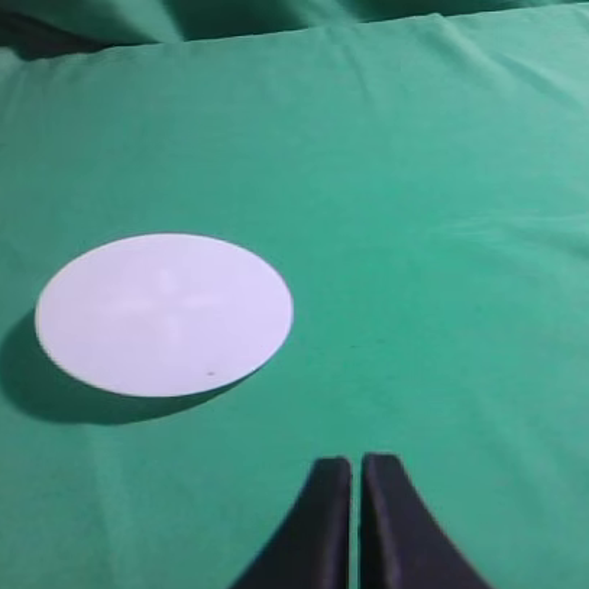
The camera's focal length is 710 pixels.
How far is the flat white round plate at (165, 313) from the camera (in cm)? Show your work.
Actual size: about 11.9 cm
Edges: (35, 315), (293, 315)
Size in the image = 293 - 35 = 258 px
Distance from the camera = focal length * actual size / size in the image = 710 * 11.9 / 258 = 32.7 cm
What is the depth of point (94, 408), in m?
0.304
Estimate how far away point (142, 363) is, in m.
0.313
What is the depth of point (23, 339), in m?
0.340
